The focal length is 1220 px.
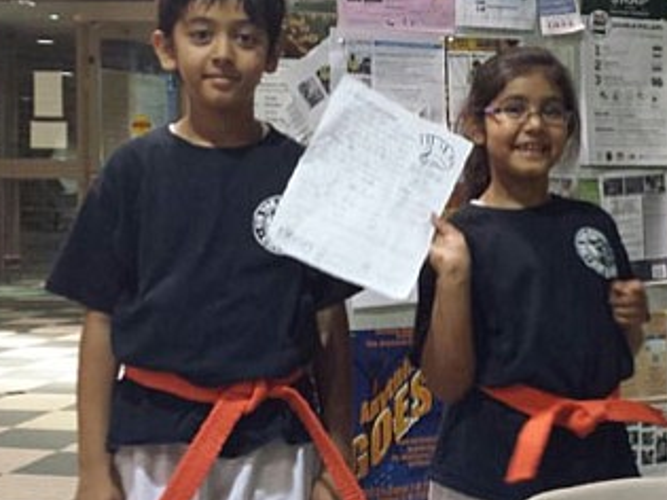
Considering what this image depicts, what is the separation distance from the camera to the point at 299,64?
6.79 ft

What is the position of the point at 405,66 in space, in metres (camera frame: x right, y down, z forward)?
(0.13, -0.33, 2.15)

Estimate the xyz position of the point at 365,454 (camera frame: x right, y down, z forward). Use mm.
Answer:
(58, 364, 2190)

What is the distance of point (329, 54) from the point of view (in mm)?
2095

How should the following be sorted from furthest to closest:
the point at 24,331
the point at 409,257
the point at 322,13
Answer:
the point at 24,331, the point at 322,13, the point at 409,257

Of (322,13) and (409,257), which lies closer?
(409,257)

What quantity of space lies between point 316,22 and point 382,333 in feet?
1.84

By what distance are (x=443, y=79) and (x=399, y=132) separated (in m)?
0.56

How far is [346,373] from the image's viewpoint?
1.69 meters

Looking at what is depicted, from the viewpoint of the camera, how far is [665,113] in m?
2.39

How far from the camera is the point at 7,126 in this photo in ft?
36.4

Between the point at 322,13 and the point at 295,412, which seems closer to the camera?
the point at 295,412

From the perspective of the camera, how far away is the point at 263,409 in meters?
1.58

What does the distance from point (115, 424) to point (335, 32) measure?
828 millimetres

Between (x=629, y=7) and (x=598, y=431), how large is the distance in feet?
3.27

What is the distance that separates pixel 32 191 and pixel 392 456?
381 inches

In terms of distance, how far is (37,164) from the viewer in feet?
32.6

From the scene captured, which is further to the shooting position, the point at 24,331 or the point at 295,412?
the point at 24,331

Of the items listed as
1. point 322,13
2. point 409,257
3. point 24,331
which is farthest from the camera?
point 24,331

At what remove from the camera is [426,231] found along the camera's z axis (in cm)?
160

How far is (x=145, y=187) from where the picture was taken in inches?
61.7

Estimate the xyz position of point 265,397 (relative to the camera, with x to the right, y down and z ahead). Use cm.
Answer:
(-8, 19, 156)

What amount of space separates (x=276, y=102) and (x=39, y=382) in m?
4.88
